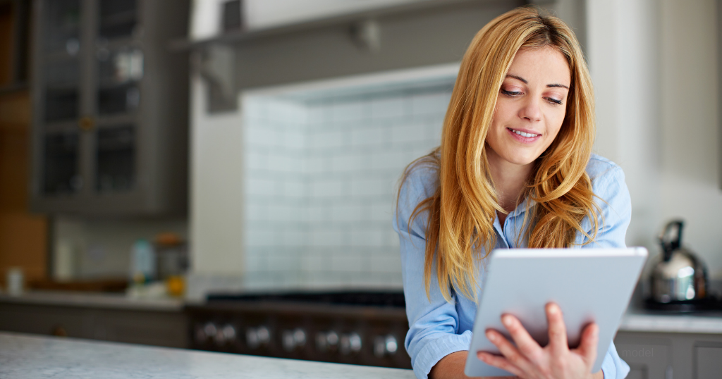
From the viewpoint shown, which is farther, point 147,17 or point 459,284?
point 147,17

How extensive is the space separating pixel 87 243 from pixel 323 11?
2.74 meters

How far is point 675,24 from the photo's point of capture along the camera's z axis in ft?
8.80

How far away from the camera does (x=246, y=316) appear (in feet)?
9.42

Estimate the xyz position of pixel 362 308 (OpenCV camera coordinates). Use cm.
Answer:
(1, 52, 258)

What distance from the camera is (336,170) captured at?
344cm

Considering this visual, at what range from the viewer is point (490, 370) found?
93 centimetres

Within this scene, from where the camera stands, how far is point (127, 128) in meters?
3.68

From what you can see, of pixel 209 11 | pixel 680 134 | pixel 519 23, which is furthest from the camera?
pixel 209 11

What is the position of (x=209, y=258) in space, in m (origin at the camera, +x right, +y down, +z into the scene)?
(-0.85, 0.39, 3.35)

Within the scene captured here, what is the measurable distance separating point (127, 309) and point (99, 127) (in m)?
1.19

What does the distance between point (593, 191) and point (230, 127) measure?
8.10 ft

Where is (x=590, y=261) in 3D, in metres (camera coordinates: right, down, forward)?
(0.30, 0.09, 0.78)

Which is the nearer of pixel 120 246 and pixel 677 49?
pixel 677 49

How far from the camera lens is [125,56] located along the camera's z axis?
3732mm

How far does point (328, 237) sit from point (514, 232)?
226cm

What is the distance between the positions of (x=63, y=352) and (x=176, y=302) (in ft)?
5.82

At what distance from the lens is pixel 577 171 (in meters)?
1.20

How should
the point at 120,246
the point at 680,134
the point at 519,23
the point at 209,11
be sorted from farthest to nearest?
1. the point at 120,246
2. the point at 209,11
3. the point at 680,134
4. the point at 519,23

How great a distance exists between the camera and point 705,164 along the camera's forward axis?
261 centimetres

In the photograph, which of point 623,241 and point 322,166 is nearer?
point 623,241

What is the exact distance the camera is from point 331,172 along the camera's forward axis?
3.46 meters

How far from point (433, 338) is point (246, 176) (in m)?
2.30
